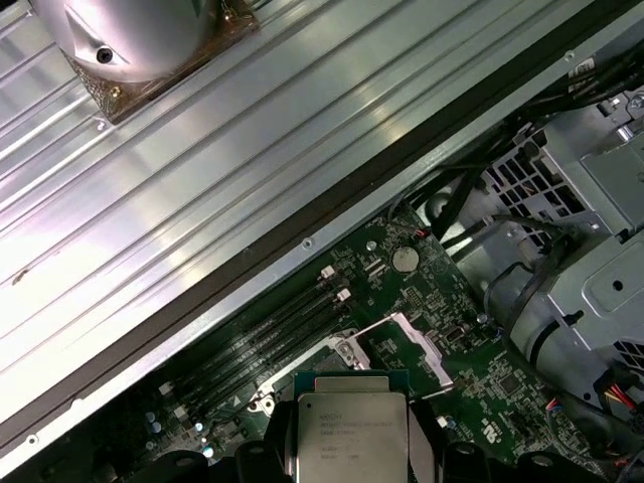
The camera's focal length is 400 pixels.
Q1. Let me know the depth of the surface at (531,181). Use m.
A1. approximately 0.267 m

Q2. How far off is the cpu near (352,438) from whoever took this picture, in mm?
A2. approximately 151 mm

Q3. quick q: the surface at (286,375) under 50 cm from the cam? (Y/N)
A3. Y

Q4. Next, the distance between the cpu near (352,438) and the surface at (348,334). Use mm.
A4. approximately 156 mm

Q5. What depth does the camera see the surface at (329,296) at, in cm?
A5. approximately 30.7 cm

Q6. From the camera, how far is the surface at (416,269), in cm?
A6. approximately 30.9 cm

